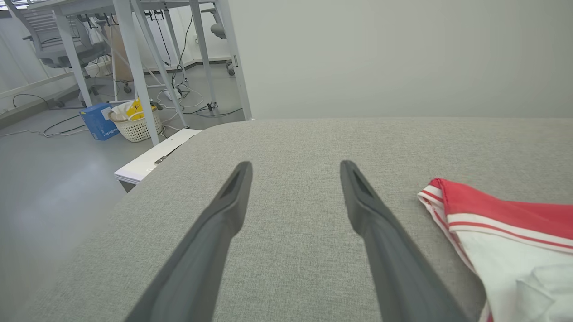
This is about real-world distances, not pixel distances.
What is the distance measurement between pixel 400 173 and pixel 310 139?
15.6cm

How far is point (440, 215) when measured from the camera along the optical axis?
0.720ft

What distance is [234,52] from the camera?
0.673m

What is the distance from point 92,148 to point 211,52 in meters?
1.974

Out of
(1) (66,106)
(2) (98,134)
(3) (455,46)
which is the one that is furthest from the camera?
(1) (66,106)

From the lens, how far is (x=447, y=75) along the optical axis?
560 millimetres

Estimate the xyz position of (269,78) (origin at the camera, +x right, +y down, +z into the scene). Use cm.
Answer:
(-5.2, -26.5, 69.5)

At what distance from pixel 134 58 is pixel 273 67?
68.8cm

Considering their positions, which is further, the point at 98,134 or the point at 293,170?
the point at 98,134

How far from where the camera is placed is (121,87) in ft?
8.252

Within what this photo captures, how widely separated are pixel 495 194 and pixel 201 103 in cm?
192.1

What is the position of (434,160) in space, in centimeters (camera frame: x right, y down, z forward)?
(20.2, -0.1, 29.7)

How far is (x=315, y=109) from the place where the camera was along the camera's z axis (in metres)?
0.717

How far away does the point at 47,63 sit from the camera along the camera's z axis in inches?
78.41

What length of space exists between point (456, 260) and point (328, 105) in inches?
22.54

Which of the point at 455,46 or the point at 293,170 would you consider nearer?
the point at 293,170

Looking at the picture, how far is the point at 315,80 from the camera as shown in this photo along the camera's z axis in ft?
2.170

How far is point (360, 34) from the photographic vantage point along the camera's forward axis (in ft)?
1.826

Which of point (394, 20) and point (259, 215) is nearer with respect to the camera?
point (259, 215)

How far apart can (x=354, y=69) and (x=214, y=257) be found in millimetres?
653

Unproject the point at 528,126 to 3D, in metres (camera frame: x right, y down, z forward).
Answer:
(0.414, -0.059, 0.354)

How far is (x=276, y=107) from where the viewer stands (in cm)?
75.2

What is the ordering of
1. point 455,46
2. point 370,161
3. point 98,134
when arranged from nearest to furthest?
1. point 370,161
2. point 455,46
3. point 98,134
